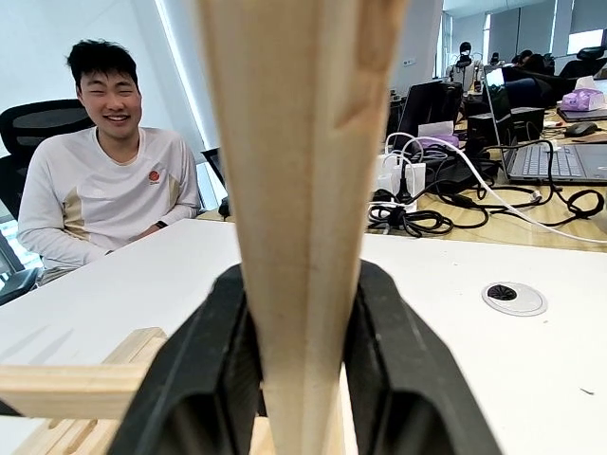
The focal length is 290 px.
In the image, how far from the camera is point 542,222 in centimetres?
45.1

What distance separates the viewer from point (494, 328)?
0.278 metres

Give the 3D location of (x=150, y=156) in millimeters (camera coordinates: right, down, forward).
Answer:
(-523, -301, 988)

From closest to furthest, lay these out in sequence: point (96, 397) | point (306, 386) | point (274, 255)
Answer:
point (274, 255) < point (306, 386) < point (96, 397)

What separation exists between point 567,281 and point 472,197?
29.9 centimetres

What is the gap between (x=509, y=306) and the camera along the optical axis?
0.298 metres

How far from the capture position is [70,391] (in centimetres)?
11.1

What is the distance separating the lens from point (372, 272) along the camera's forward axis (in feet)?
0.249

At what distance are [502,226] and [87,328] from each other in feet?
2.104

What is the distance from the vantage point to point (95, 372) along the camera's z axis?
11.6 centimetres

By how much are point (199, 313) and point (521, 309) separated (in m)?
0.338

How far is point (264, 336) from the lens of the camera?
6.8cm

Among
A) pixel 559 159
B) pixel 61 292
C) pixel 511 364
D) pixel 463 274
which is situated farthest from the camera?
pixel 559 159

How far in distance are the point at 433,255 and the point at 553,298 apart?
0.139 metres

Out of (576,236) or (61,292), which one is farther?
(61,292)

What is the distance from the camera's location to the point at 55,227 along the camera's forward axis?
3.036 feet

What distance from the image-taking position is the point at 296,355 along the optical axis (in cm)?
7.1

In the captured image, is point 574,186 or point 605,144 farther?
point 605,144

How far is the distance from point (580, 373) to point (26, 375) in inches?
13.83

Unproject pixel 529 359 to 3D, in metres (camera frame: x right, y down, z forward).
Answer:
(0.191, 0.097, 0.242)

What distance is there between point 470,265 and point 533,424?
0.674 ft

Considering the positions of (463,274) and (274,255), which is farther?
(463,274)

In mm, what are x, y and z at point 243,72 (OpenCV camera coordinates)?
(-9, -25, 42)
